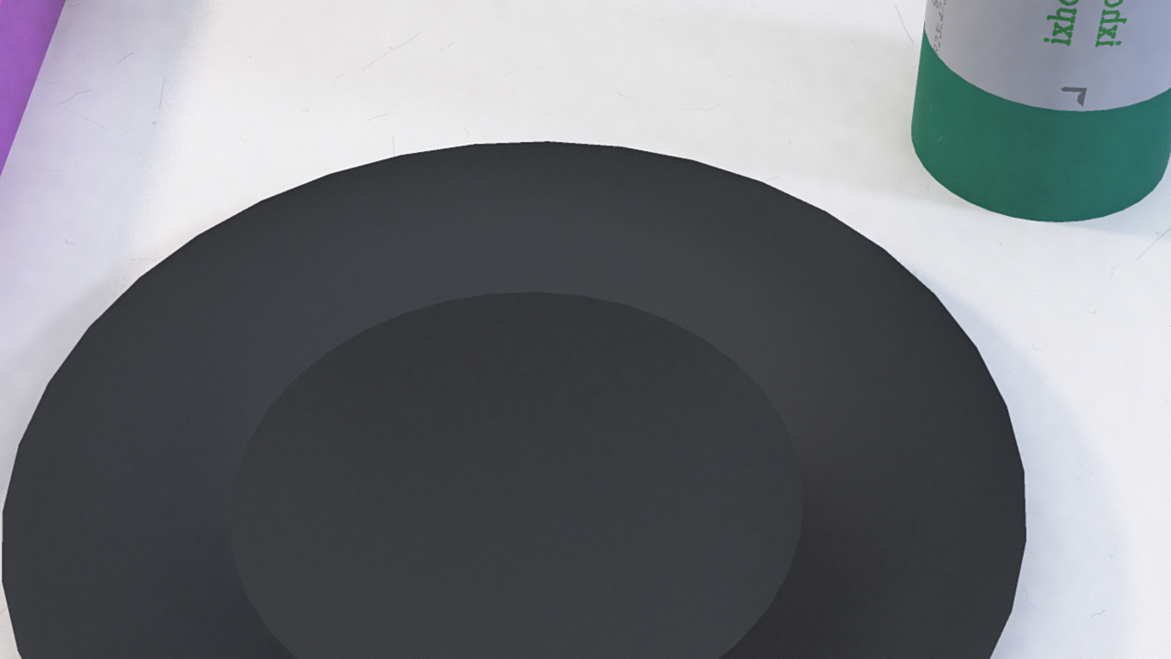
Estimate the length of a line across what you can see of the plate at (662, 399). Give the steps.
True span ≈ 24.2 cm
Edges: (40, 399), (1003, 399)
Span in pixels = 1003 - 40 = 963 px
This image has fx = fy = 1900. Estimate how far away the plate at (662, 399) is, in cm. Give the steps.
Distance = focal length × true span / span in pixels = 1900 × 24.2 / 963 = 47.7 cm
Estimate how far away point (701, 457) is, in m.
0.476
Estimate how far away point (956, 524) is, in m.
0.447
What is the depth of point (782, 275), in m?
0.512
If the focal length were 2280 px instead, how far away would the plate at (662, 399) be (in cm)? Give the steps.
Distance = focal length × true span / span in pixels = 2280 × 24.2 / 963 = 57.3 cm
